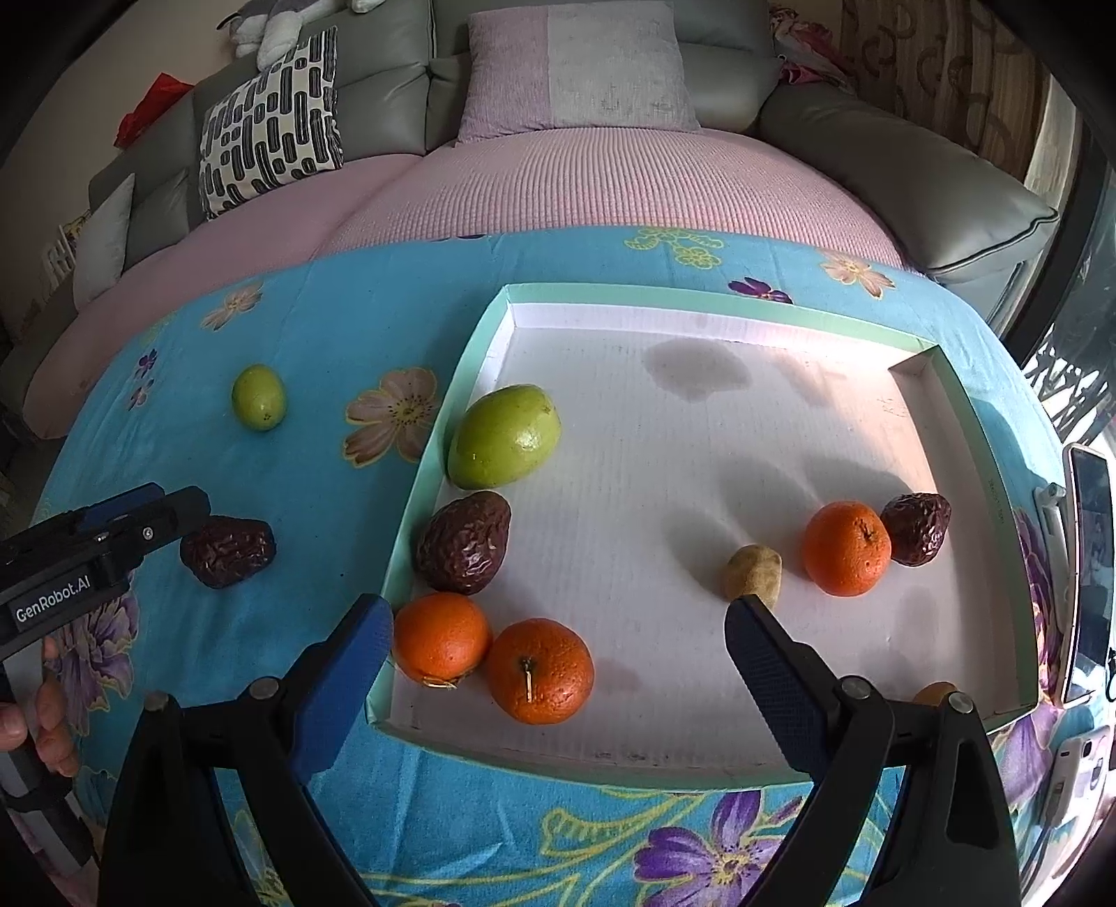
| width (the green fruit at pixel (509, 432)) | 2.0 inches |
| the green fruit at pixel (509, 432) range from camera | 6.6 inches |
| distance the tray at pixel (715, 417) to the green fruit at pixel (509, 432) | 4.2 inches |
